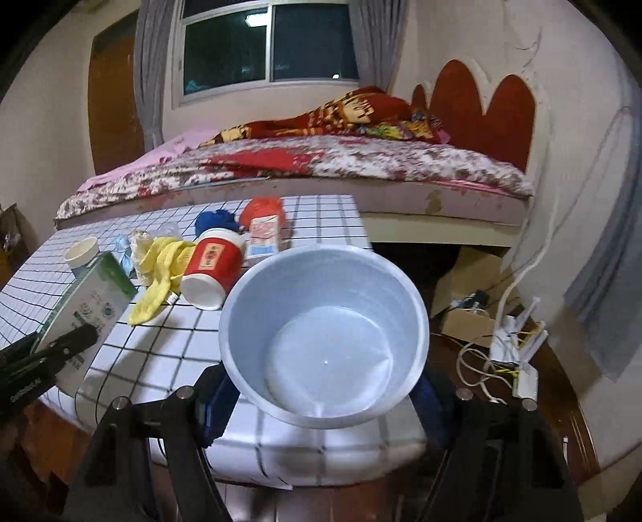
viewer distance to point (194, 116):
1.53 metres
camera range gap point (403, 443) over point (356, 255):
0.03 metres
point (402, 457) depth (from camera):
0.14 metres
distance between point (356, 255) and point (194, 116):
2.23 metres
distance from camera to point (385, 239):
0.72 metres
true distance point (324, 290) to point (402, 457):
0.14 metres
